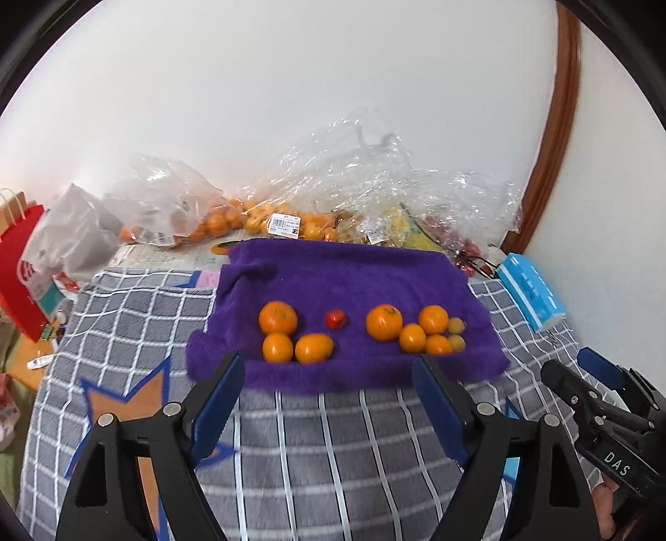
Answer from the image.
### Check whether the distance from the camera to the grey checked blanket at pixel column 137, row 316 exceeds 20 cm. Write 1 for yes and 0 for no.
1

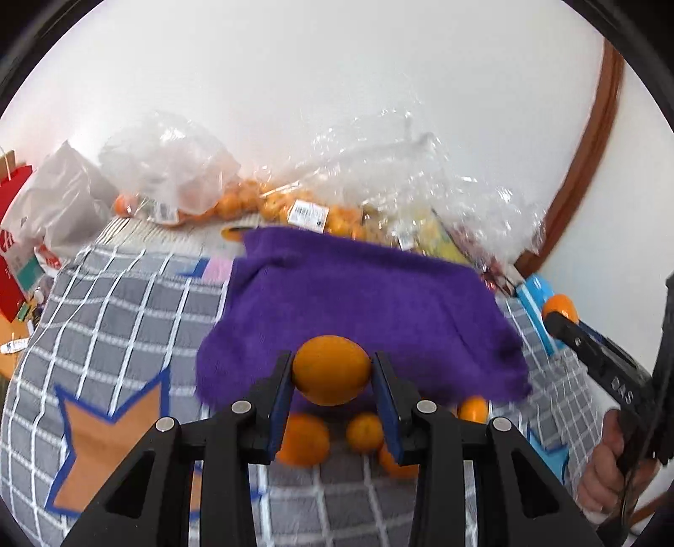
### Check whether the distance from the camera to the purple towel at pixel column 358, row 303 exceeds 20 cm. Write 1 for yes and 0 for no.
1

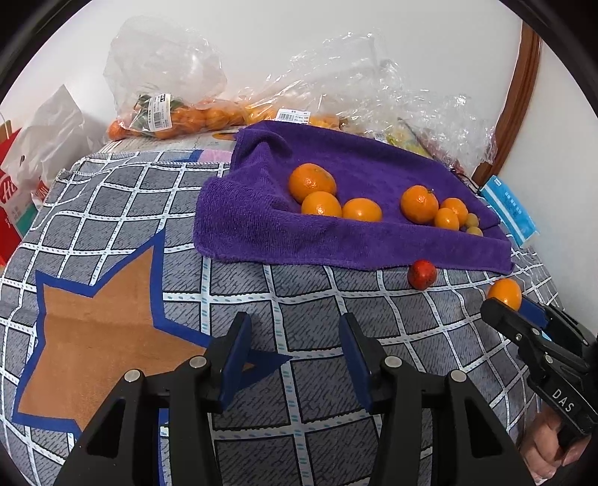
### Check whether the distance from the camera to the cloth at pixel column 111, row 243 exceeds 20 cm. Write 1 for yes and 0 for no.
0

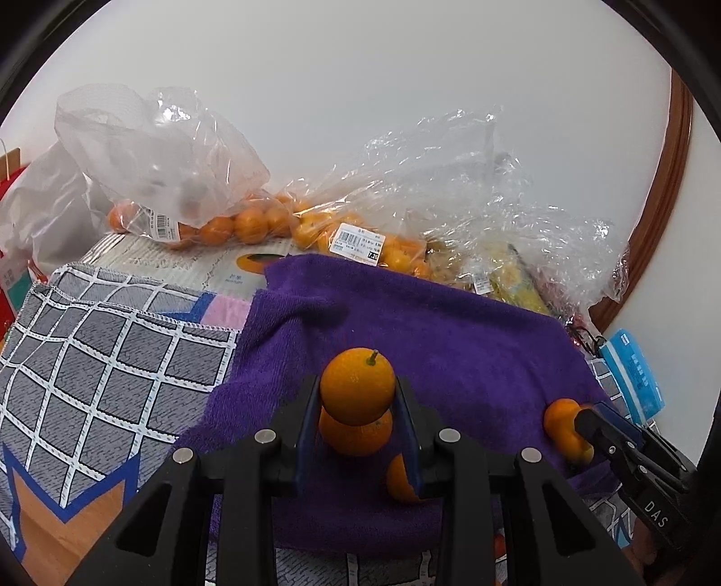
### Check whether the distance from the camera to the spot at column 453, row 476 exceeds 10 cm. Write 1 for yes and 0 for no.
0

